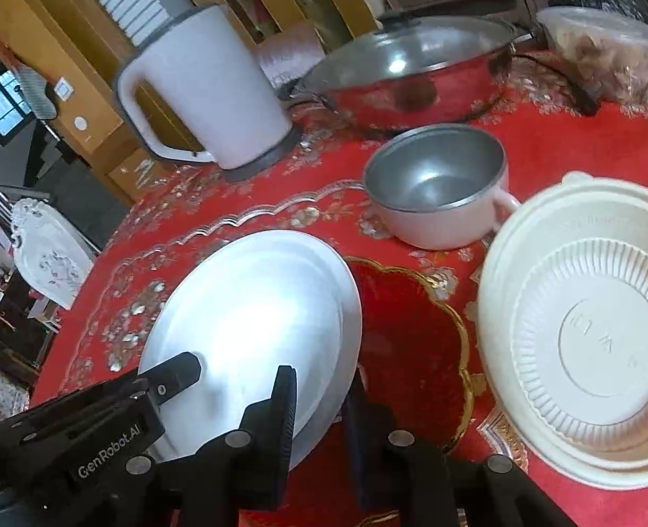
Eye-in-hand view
- Could you check if the point at (x=486, y=322) is closer to the camera than 30 cm? Write 1 for yes and 0 for no.
- 1
- From where the camera sits, does the point at (x=392, y=309) lie nearer than the point at (x=155, y=235)? Write 1 for yes and 0 for no.
- 1
- is the camera less than 21 cm away from the point at (x=545, y=467)
Write 1 for yes and 0 for no.
- 1
- What distance is the point at (x=241, y=39) from the camera at? No need to be exact.
- 35 cm
- depth from camera for the point at (x=295, y=30)
No need to be exact.
- 75 cm
- What's the distance to the point at (x=391, y=490) from the camera position? No need to be exact.
- 6 cm
